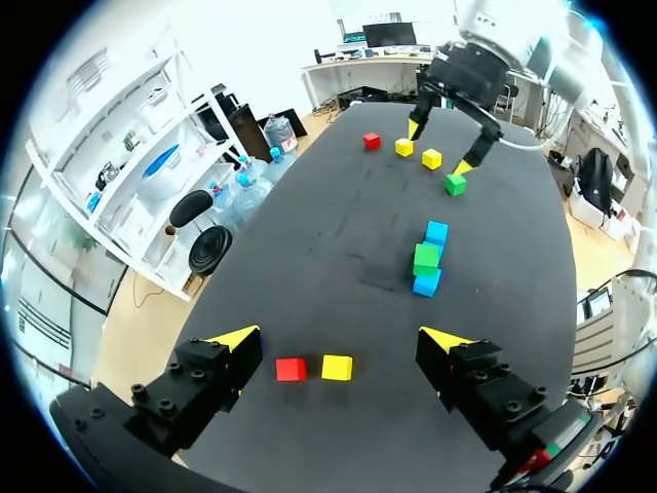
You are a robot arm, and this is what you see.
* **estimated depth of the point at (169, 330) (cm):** 123.6
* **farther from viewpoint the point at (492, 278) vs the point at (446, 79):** point at (492, 278)
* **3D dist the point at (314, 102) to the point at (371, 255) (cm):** 302.2
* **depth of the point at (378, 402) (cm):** 21.8
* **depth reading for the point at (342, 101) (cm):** 218.2
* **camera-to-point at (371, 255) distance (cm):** 33.5
